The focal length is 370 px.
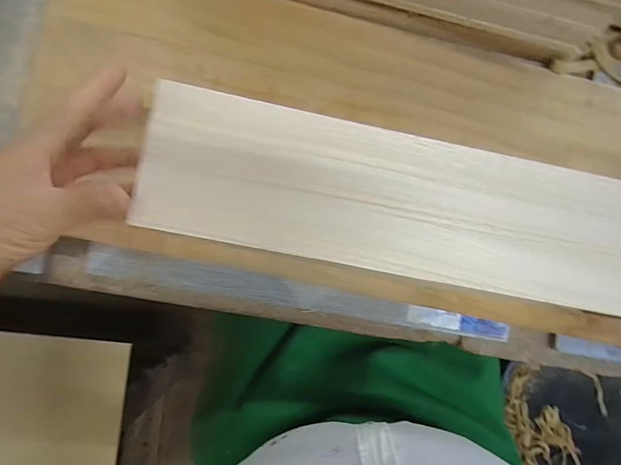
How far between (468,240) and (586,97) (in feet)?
0.809

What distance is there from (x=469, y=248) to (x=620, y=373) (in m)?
0.278

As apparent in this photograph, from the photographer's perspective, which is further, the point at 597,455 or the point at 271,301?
the point at 597,455

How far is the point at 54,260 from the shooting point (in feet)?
1.157

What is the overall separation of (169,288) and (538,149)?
38.6 cm

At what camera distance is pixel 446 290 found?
1.108ft

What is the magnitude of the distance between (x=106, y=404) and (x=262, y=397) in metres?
0.352

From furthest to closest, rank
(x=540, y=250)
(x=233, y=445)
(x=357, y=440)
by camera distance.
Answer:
(x=233, y=445), (x=357, y=440), (x=540, y=250)

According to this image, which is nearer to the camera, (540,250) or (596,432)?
(540,250)

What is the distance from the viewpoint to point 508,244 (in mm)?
244

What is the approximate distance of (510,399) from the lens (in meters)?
0.974

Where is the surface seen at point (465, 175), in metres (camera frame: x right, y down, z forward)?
(0.105, -0.038, 0.246)

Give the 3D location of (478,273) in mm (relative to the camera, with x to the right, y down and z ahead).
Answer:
(115, 28, 241)

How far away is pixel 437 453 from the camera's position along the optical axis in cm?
23.8

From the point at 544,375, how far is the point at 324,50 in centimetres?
108.8

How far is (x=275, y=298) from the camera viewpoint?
350mm

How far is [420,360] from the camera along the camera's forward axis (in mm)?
387

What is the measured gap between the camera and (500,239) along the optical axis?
0.245 metres

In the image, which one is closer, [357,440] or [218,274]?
[357,440]

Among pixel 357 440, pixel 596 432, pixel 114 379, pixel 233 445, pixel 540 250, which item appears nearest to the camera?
pixel 540 250

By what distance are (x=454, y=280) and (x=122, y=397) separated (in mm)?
554

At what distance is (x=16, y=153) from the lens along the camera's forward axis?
217 millimetres

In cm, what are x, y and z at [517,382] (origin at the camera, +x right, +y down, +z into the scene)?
(59.0, 42.7, 98.4)
